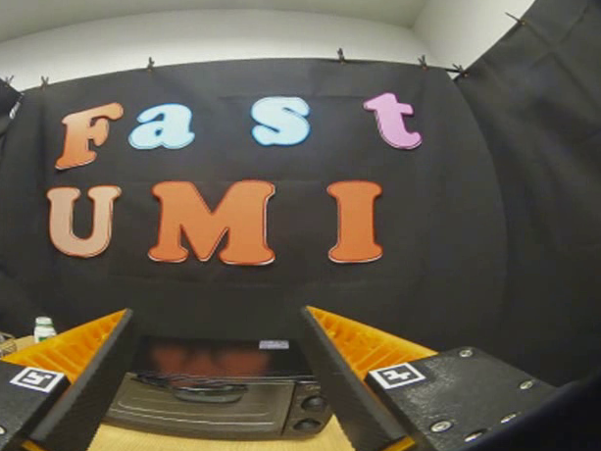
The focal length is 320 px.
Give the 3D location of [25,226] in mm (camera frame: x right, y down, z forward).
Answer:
(-927, 27, 801)

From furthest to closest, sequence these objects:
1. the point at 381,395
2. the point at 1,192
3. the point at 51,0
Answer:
1. the point at 51,0
2. the point at 1,192
3. the point at 381,395

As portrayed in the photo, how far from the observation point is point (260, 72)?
3.145 ft

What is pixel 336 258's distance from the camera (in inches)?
35.29

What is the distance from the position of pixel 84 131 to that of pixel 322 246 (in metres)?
0.888

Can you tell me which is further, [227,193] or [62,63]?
[62,63]

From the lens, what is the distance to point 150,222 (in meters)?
0.847

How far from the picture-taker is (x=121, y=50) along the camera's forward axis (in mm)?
1571

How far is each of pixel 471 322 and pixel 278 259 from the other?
0.716 metres

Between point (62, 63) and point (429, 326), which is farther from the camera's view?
point (62, 63)

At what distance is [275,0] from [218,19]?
478 millimetres

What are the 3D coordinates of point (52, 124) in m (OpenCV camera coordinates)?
(-0.894, -0.429, 0.863)

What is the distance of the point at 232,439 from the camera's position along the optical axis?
0.370 metres

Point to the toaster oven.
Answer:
(216,395)

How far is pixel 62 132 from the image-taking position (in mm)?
864

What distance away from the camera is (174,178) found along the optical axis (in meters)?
0.872

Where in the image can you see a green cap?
(44,327)

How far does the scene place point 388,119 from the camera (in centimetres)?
99.1

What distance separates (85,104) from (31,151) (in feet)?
0.960
